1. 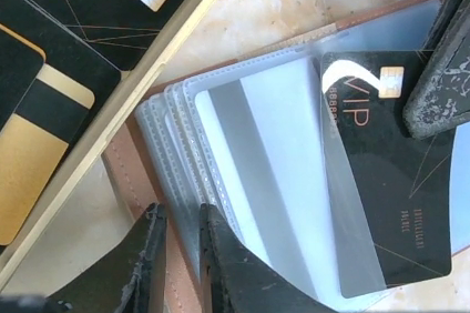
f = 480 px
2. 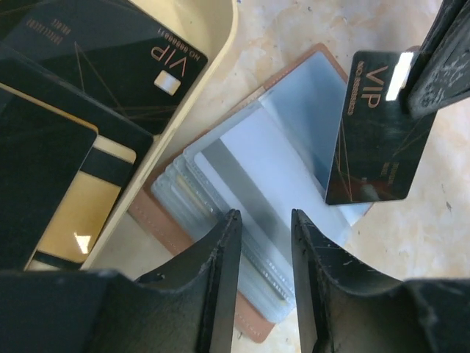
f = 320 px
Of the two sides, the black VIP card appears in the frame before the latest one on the right.
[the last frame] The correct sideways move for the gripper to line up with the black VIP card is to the right.
